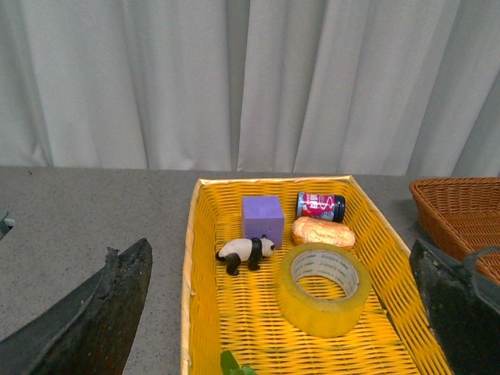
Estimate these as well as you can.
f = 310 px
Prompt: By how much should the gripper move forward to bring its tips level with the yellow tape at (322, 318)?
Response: Around 5.9 inches.

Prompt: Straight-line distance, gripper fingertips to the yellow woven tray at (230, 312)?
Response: Around 12.4 inches.

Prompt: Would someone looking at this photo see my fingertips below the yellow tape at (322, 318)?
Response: No.

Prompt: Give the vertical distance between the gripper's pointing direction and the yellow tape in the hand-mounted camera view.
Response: Down 9.0 inches.

